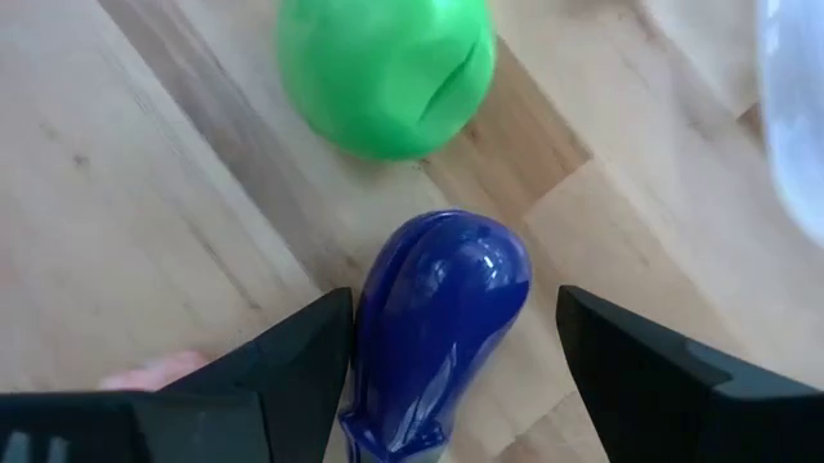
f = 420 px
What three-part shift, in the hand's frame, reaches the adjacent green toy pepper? left: 17 mm / up: 57 mm / back: 7 mm
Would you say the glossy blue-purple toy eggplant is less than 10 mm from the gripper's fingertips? no
